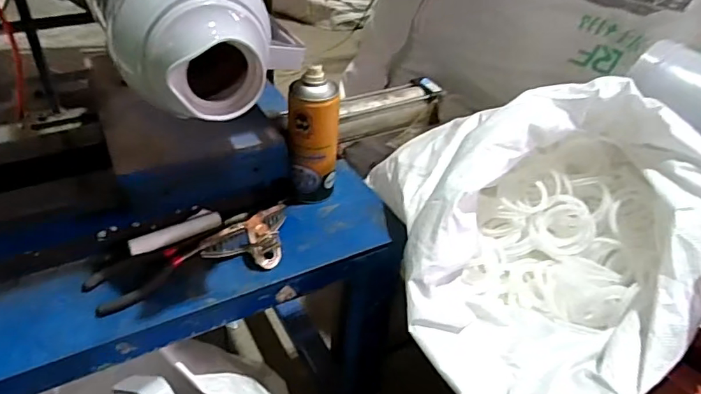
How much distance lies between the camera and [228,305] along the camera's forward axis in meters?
0.555

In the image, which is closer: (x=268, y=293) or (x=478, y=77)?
(x=268, y=293)

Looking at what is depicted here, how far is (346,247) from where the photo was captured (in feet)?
2.075

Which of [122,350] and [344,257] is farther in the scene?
[344,257]

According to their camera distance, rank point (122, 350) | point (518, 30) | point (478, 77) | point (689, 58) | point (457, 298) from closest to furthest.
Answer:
1. point (122, 350)
2. point (457, 298)
3. point (689, 58)
4. point (518, 30)
5. point (478, 77)

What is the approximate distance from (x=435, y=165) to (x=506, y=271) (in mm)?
174

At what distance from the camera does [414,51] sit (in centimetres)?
99.1

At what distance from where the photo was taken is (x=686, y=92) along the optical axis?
654 millimetres

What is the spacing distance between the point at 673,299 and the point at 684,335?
0.118 feet

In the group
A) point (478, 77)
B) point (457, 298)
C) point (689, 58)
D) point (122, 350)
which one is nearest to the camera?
point (122, 350)

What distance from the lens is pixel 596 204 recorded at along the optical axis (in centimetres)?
69.6

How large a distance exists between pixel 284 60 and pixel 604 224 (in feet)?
1.483

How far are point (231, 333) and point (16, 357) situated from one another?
80.1cm

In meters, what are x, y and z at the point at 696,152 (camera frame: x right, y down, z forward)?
(0.387, -0.051, 0.597)

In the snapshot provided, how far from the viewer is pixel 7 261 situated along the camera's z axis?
54.1cm

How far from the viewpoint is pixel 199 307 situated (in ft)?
1.785

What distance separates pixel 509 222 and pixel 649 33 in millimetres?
414

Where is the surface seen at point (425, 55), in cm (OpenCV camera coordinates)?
(14.1, -27.5, 98.1)

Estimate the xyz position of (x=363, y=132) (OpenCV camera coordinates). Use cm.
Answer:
(1.8, -9.9, 76.6)

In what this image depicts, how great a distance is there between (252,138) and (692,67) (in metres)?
0.565

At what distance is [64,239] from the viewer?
0.566 metres

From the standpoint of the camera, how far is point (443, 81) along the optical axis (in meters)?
0.996

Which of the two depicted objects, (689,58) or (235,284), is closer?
(235,284)
